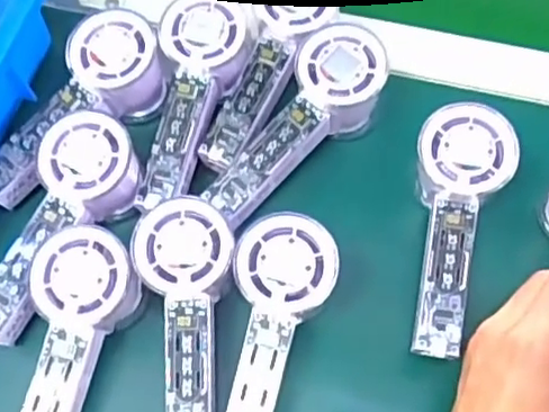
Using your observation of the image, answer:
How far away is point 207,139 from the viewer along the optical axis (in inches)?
18.27

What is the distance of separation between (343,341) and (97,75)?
23.3 cm

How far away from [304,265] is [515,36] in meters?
0.52

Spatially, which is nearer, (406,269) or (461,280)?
(461,280)

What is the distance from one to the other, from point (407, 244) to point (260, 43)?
167 mm

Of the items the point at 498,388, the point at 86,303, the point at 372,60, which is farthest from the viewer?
the point at 372,60

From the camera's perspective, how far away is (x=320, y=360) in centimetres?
44.8

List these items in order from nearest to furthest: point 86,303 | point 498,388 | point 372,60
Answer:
1. point 498,388
2. point 86,303
3. point 372,60

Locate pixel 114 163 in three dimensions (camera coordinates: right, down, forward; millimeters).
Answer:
(-97, -25, 430)

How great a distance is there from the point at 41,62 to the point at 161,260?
0.673 ft

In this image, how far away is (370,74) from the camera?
1.457 feet

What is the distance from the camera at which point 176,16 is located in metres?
0.47

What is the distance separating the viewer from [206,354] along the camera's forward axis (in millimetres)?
405

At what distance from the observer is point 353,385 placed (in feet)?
1.48

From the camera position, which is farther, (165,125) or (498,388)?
(165,125)

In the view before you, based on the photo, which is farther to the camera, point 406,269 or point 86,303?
point 406,269

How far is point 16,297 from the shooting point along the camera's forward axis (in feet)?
1.40

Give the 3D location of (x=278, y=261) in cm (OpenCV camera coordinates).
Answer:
(0.2, 3.1, 39.9)

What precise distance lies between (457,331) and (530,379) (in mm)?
59

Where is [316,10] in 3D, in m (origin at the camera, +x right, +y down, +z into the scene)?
(0.028, -0.129, 0.468)

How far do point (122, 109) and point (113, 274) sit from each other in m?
0.14

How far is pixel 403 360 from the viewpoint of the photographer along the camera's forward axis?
45.6 cm

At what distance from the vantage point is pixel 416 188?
47.9 cm
